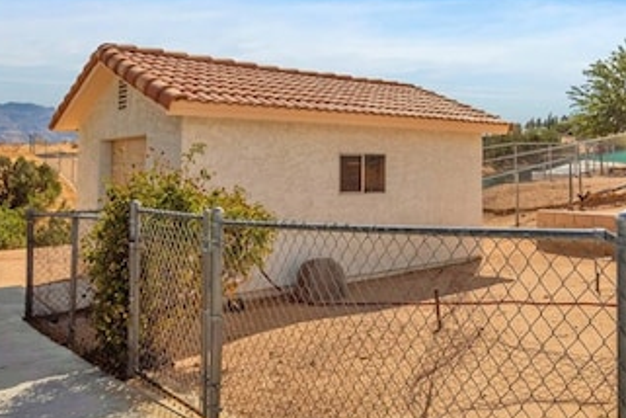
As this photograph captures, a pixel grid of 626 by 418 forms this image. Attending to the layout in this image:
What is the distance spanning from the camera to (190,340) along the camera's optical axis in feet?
23.1

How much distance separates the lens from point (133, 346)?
238 inches

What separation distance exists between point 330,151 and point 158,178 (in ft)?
13.5

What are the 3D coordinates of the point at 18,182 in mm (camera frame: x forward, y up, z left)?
(23919, 953, 9779)

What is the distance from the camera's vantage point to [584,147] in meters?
18.0

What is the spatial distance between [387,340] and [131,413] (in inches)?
115

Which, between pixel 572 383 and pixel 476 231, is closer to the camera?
pixel 476 231

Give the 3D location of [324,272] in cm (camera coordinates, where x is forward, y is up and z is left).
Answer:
(995, -94, -21)

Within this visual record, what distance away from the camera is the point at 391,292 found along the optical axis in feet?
34.0

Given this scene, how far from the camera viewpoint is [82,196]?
12.8 metres

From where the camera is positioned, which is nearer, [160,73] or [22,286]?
[160,73]

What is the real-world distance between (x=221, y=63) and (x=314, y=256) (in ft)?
12.8

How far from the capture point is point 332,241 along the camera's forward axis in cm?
1047

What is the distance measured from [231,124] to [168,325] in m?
3.92

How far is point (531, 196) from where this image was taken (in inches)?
749

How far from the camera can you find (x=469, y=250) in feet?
42.2

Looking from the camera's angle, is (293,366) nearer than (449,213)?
Yes

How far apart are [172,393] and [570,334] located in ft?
13.8

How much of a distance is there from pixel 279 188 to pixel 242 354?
3.29 metres

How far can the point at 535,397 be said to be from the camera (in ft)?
17.1

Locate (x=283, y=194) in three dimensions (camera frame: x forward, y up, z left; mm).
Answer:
(9969, 230, 400)

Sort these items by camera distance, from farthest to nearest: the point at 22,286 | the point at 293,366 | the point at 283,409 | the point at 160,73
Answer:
the point at 22,286, the point at 160,73, the point at 293,366, the point at 283,409

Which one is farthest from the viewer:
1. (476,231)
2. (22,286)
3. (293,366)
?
(22,286)
